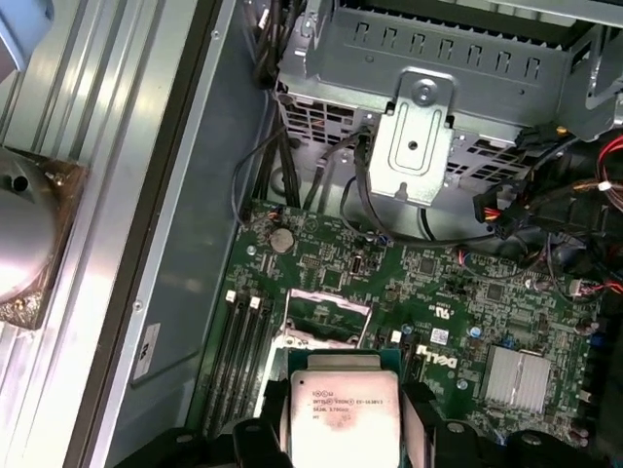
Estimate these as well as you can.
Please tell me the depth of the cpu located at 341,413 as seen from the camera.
145 millimetres
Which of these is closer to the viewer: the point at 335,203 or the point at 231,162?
The point at 231,162
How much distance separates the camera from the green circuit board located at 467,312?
315 millimetres
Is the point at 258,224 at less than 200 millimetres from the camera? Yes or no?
No
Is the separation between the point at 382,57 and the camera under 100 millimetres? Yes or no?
No
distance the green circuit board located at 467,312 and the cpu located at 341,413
206 millimetres
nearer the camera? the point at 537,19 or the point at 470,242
The point at 537,19
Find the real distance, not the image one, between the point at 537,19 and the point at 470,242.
159 millimetres
